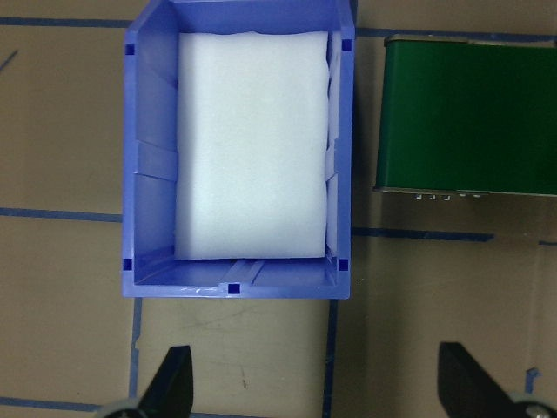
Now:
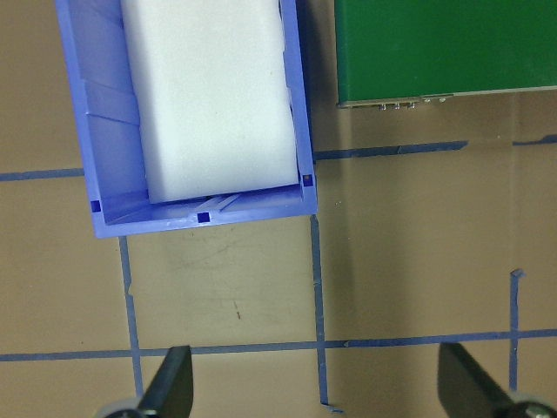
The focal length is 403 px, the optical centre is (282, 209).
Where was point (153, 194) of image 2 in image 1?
[179, 251]
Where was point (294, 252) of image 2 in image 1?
[310, 324]
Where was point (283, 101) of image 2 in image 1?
[320, 176]
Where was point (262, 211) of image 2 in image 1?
[295, 289]
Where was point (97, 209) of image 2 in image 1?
[129, 267]
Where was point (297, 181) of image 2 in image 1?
[323, 256]
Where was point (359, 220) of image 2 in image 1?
[379, 300]
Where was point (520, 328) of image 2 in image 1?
out of view
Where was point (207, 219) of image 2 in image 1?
[237, 291]
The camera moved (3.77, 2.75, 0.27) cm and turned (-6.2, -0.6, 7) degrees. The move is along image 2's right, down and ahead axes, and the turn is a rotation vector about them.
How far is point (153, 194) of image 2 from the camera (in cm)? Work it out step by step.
Match in image 1: (179, 251)
Lens distortion: small
With the camera's turn undone = (179, 251) rotated by (6.2, 0.6, -7) degrees = (187, 219)
Parallax in x = 187 - 153 = 34 px
Pixels from centre = 187 - 282 = -95 px
Depth = (focal length * move right - pixels from centre * move ahead) / parallax = (403 * 3.77 - (-95) * 0.27) / 34 = (1519.31 - (-25.65)) / 34 = 1544.96 / 34 = 45.4 cm
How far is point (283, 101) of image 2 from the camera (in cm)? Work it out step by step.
Match in image 1: (320, 176)
Lens distortion: small
With the camera's turn undone = (320, 176) rotated by (6.2, 0.6, -7) degrees = (318, 127)
Parallax in x = 318 - 283 = 35 px
Pixels from centre = 318 - 282 = 36 px
Depth = (focal length * move right - pixels from centre * move ahead) / parallax = (403 * 3.77 - 36 * 0.27) / 35 = (1519.31 - 9.72) / 35 = 1509.59 / 35 = 43.1 cm
